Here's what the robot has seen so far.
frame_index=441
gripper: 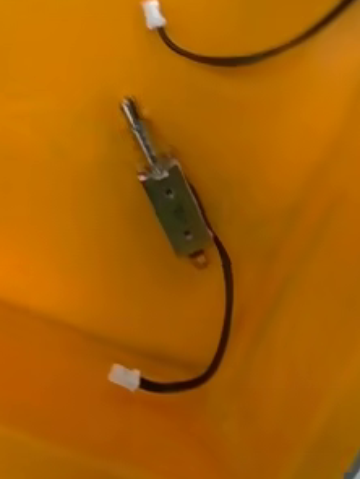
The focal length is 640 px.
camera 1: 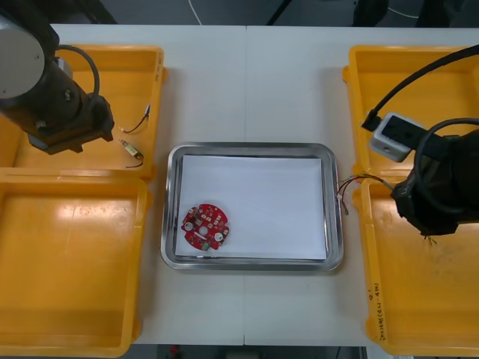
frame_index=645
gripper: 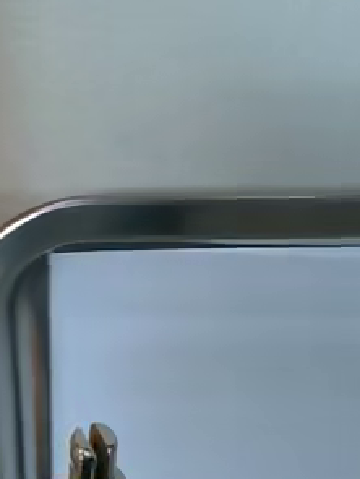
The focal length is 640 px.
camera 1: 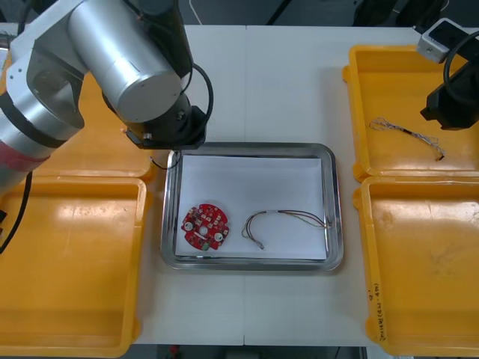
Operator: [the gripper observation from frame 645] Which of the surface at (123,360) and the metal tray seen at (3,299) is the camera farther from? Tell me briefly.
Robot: It's the surface at (123,360).
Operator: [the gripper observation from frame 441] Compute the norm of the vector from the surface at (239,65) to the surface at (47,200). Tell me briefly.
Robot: About 7.6 cm, straight-line.
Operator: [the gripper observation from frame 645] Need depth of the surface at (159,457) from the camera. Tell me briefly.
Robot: Roughly 22.7 cm from the viewpoint.
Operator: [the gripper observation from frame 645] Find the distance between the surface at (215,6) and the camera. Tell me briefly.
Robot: Around 18.9 cm.
